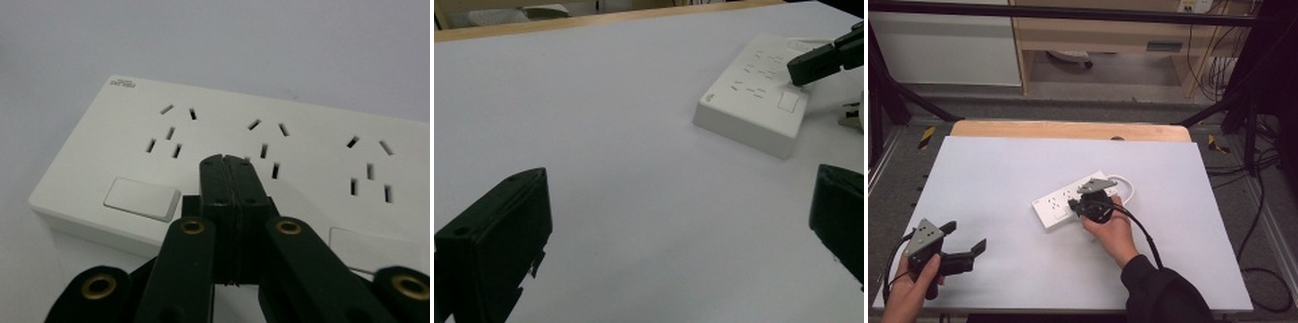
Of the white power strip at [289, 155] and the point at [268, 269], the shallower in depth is the point at [268, 269].
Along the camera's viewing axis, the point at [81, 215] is 4.5in out.
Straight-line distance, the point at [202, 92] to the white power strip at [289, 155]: 2.2in.
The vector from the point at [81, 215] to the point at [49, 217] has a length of 0.7in.
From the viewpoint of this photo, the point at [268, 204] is 3.0in away.
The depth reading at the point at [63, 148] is 5.3in.
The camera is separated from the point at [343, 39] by 8.5in.
